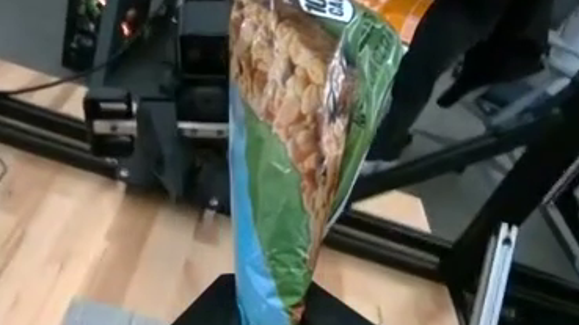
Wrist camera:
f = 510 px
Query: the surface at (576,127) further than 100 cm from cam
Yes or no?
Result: no
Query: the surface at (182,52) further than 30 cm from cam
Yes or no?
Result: yes
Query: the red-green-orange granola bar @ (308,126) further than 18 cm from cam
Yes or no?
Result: no
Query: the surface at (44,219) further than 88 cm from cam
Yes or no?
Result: no
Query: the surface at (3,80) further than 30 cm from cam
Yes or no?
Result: yes
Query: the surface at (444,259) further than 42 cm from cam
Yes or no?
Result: yes
